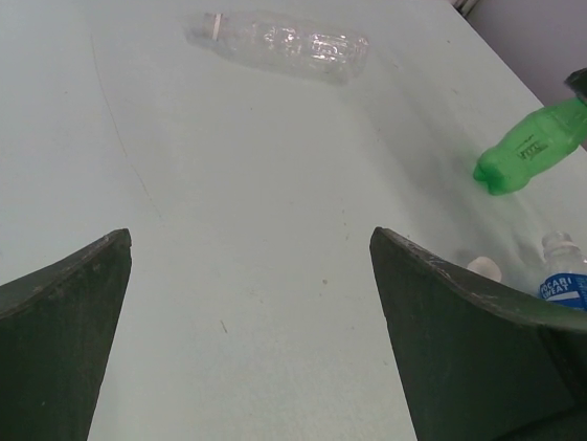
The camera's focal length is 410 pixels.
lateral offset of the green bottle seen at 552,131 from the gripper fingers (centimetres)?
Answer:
right 31.5 centimetres
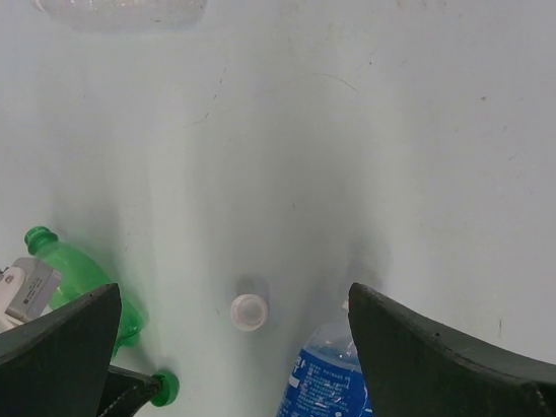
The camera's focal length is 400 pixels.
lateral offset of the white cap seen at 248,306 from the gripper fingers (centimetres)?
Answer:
right 1.2 centimetres
